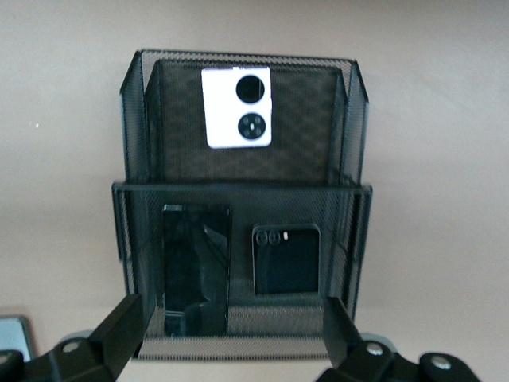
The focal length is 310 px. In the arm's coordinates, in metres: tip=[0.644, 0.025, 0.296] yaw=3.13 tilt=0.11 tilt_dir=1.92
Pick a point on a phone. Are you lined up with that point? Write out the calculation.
Phone: at (285, 250)
Where the gripper would land: (239, 189)
Error right in the picture ~ 0.047 m
Error up in the picture ~ -0.034 m
Picture right, in the arm's axes = (cos(yaw), sin(yaw)) = (cos(3.13), sin(3.13)) = (-1.000, 0.012)
Picture up, in the arm's axes = (-sin(yaw), cos(yaw)) = (-0.012, -1.000)
Move = error right * picture right + error up * picture up = 0.047 * (-1.000, 0.012) + (-0.034) * (-0.012, -1.000) = (-0.047, 0.035) m
New position = tip + move = (0.644, 0.025) + (-0.047, 0.035) = (0.597, 0.060) m
Distance to move = sqrt((-0.047)**2 + 0.035**2) = 0.059 m
Lined up (within 0.02 m)? 0.059 >= 0.02, so no
